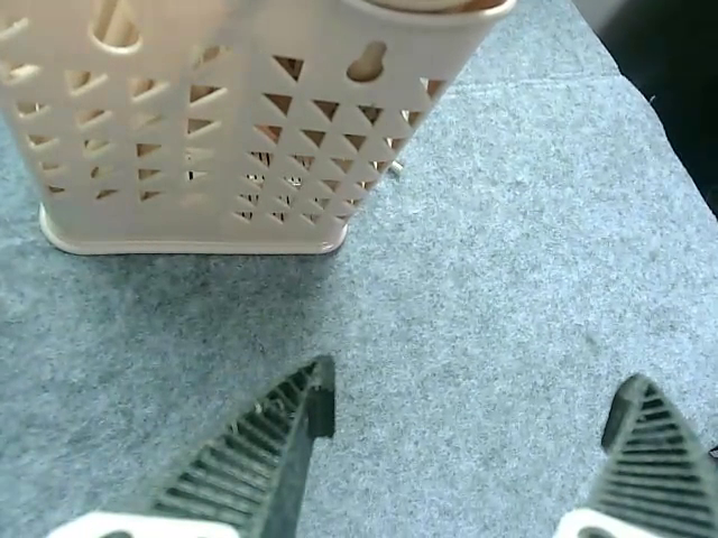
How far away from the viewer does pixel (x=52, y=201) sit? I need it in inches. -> 7.8 in
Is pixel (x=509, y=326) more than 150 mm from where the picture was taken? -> yes
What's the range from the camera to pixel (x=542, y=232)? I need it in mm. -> 342 mm
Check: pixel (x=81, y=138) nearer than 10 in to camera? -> yes
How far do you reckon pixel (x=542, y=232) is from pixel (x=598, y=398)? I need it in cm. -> 11.1 cm
